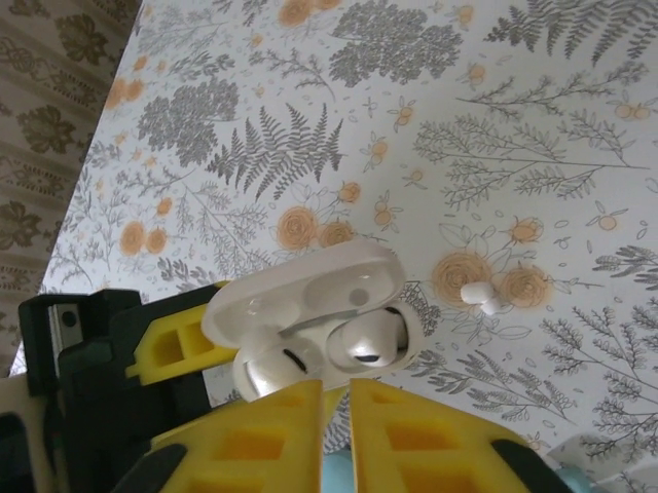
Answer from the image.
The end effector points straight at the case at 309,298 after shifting 0.007 m to the left and 0.011 m up.
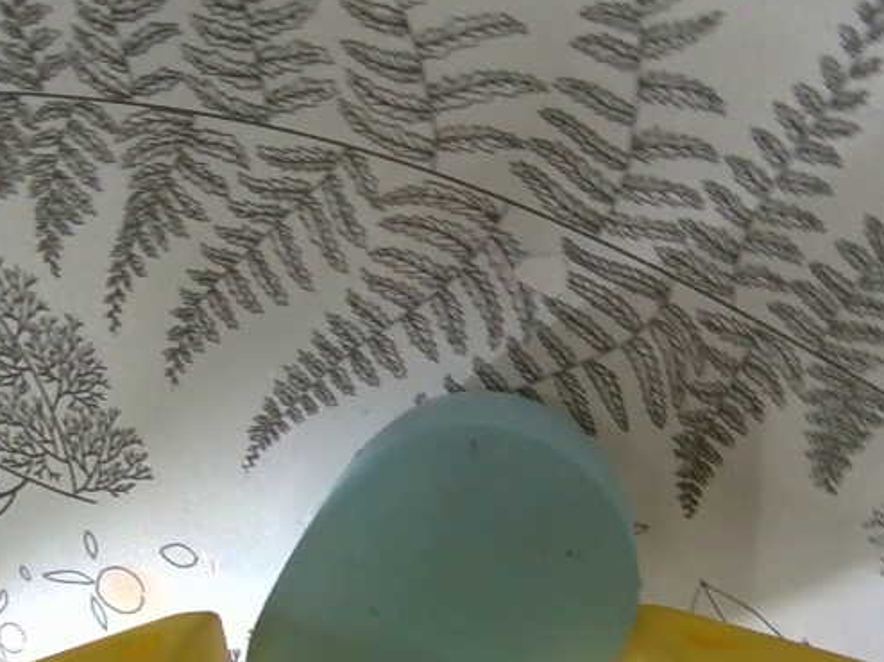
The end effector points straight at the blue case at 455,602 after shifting 0.004 m to the right and 0.009 m up.
